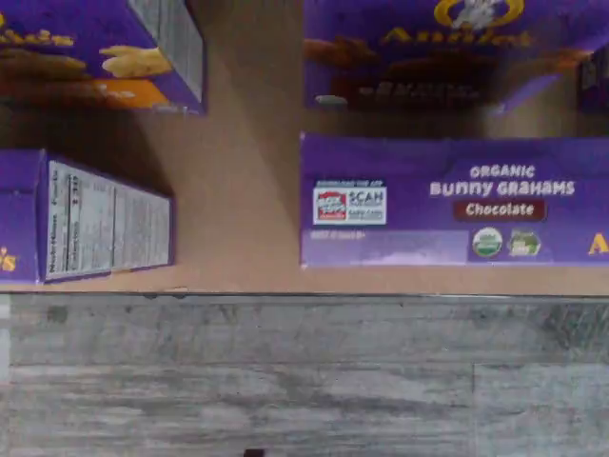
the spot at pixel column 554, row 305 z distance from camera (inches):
18.4
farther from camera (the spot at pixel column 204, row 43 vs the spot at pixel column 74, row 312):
spot at pixel column 74, row 312
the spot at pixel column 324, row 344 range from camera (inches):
18.3
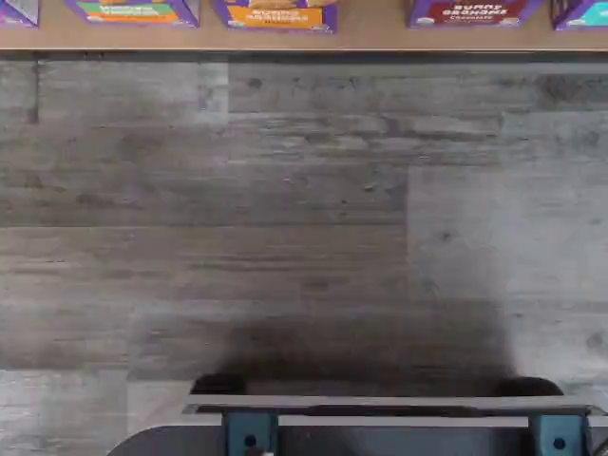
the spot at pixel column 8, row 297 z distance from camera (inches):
31.6
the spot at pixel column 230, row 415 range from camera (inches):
18.7
